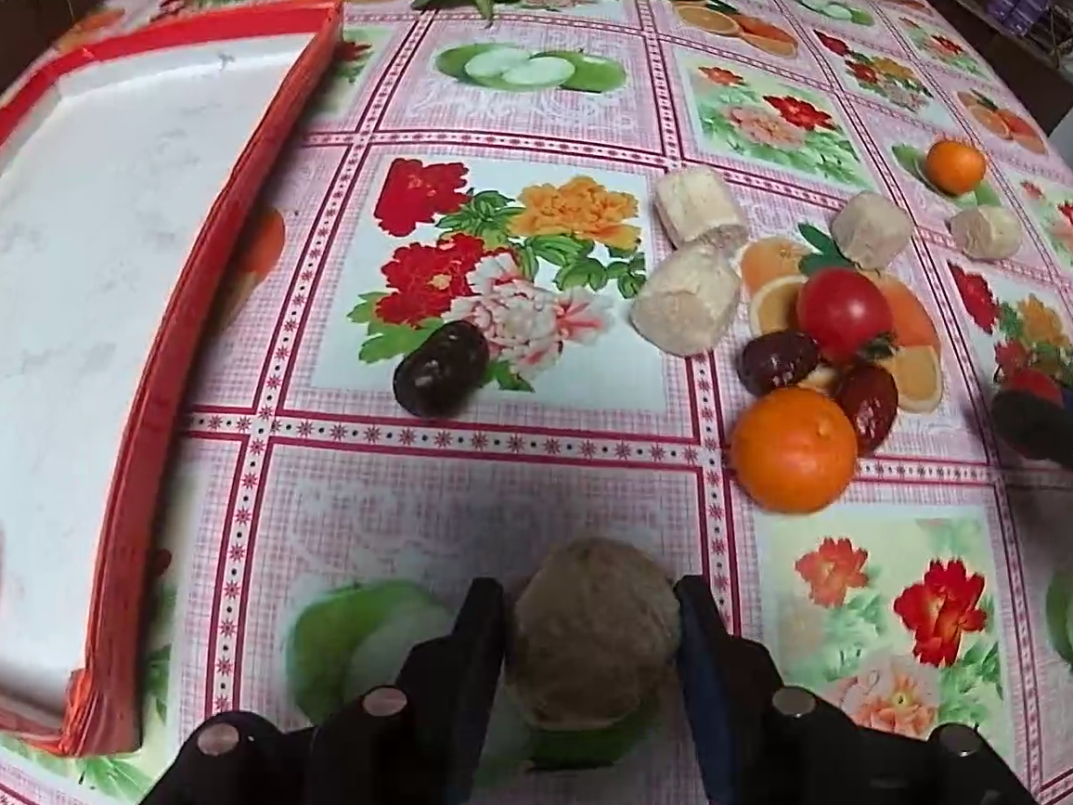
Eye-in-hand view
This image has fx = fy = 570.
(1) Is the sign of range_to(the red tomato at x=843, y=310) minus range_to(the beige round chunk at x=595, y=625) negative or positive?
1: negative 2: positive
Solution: 2: positive
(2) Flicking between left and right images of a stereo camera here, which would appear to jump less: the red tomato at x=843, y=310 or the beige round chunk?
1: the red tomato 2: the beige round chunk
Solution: 1: the red tomato
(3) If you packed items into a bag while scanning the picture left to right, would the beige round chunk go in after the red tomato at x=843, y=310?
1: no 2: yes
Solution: 1: no
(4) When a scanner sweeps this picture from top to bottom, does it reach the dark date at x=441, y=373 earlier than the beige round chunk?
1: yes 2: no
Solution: 1: yes
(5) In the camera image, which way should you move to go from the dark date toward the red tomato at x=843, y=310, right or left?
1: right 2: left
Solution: 1: right
